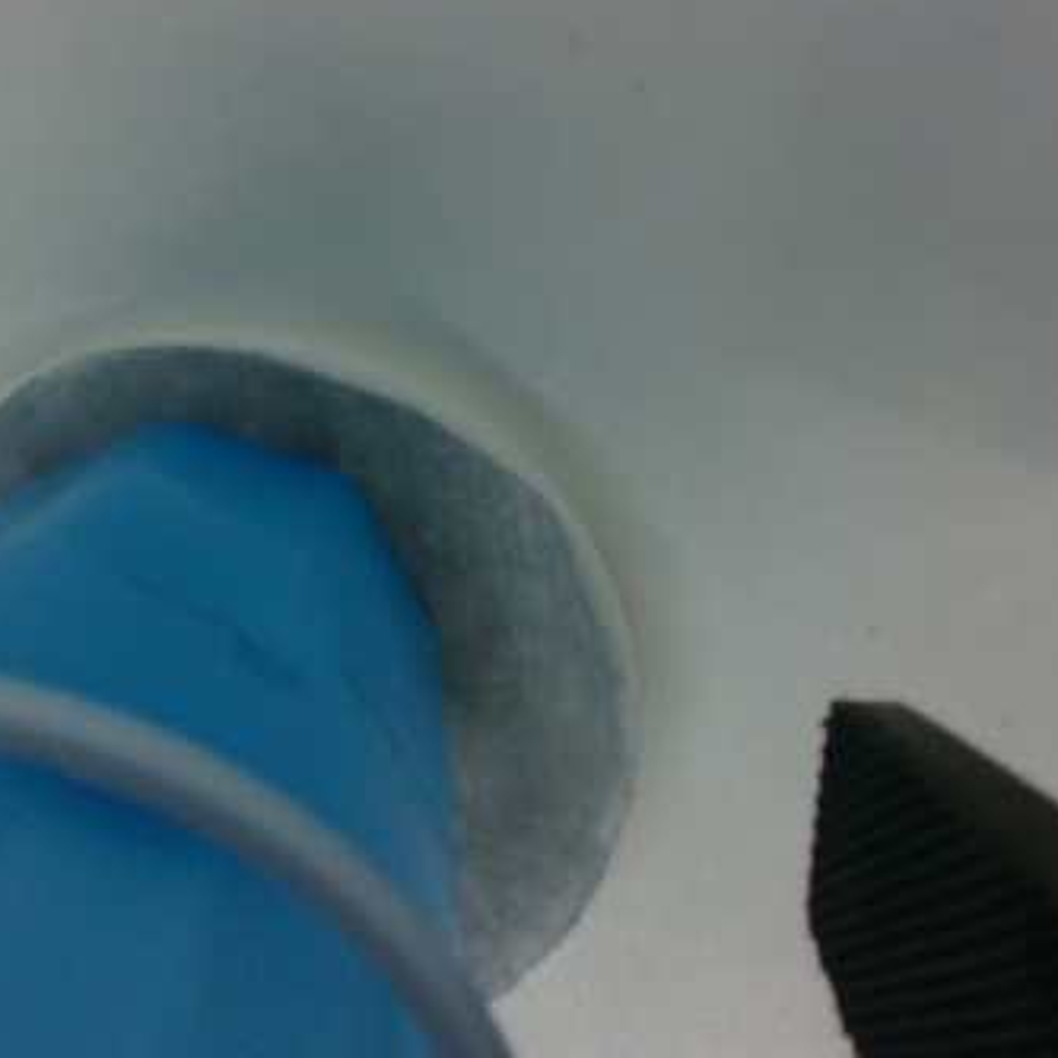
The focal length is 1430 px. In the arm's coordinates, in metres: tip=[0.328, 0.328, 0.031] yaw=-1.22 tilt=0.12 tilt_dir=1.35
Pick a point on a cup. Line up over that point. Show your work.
Cup: pixel (198, 630)
Going straight down, the gripper lands at: (424, 729)
Gap right in the image ≈ -0.022 m
Gap up in the image ≈ 0.012 m
Image right, in the arm's axes = (cos(yaw), sin(yaw)) = (cos(-1.22), sin(-1.22)) = (0.344, -0.939)
Image up, in the arm's axes = (-sin(yaw), cos(yaw)) = (0.939, 0.344)
Move = gap right × image right + gap up × image up = -0.022 × (0.344, -0.939) + 0.012 × (0.939, 0.344) = (0.004, 0.025) m
Goal = tip + move = (0.328, 0.328) + (0.004, 0.025) = (0.332, 0.353) m
Distance to move = √(0.004² + 0.025²) = 0.025 m
Lined up before moving (within 0.02 m)? 0.025 ≥ 0.02, so no
